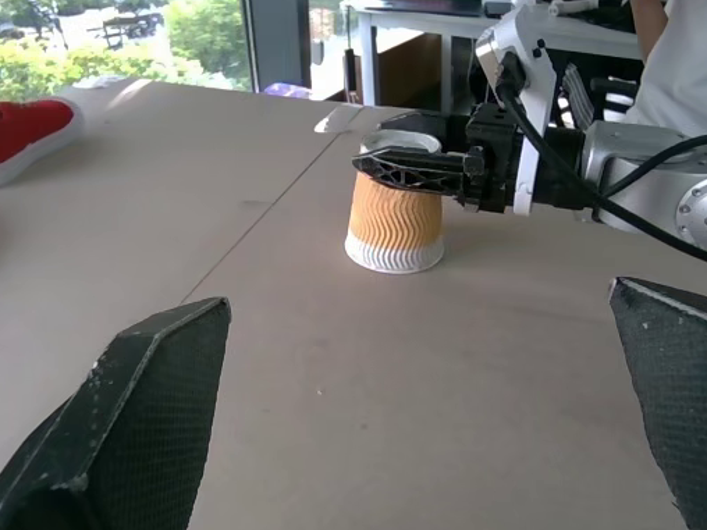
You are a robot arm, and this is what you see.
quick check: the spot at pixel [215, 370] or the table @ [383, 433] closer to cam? spot at pixel [215, 370]
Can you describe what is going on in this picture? A robot arm is reaching over a large tabletop and holding an upright cup-like object in its gripper. Dark gripper fingers show at the lower edges of the view. Behind the table are a window with greenery outside, another table and part of a person.
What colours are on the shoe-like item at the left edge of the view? It is red and white.
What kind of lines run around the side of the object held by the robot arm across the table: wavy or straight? Wavy
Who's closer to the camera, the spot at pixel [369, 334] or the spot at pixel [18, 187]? spot at pixel [369, 334]
